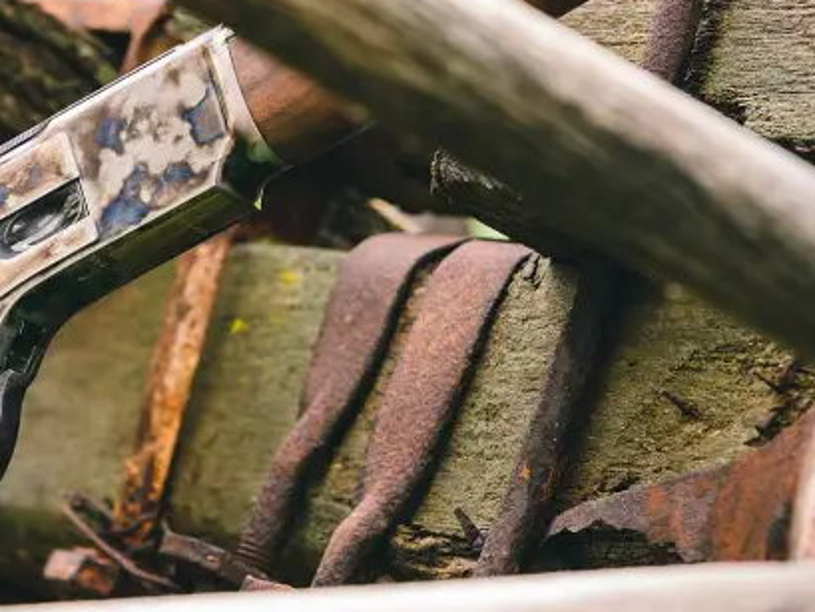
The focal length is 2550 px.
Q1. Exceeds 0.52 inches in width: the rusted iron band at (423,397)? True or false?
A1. true

